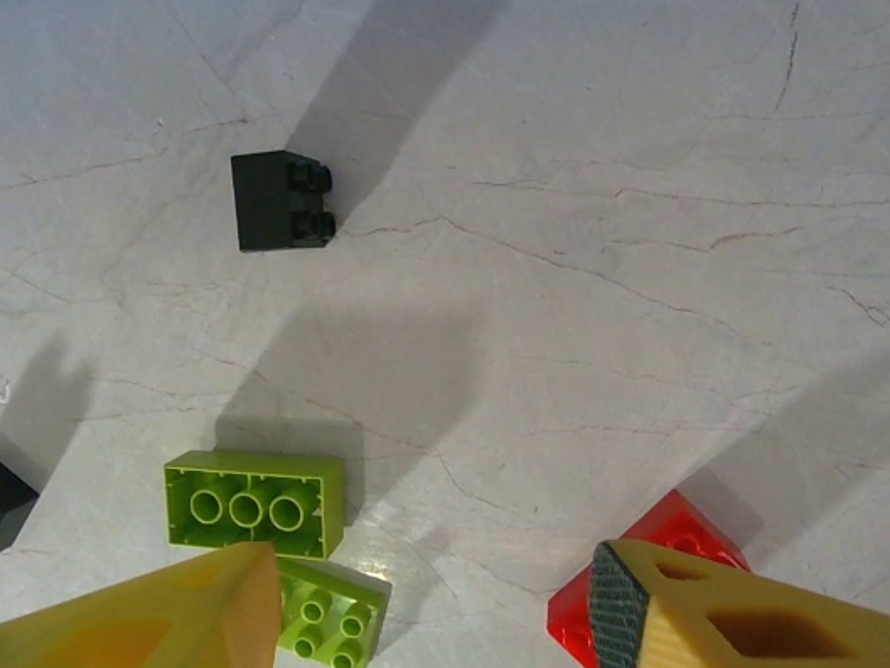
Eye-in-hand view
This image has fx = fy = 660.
Project the centers of the green brick @ (255,503) and the red brick @ (673,522) onto the image's horizontal axis. Which end of the resulting interval, left or right, comes from the red brick @ (673,522)?

right

If the red brick @ (673,522) were pushed sideways until it fit snugly against the green brick @ (255,503), which way would it travel in the photo, right or left?

left

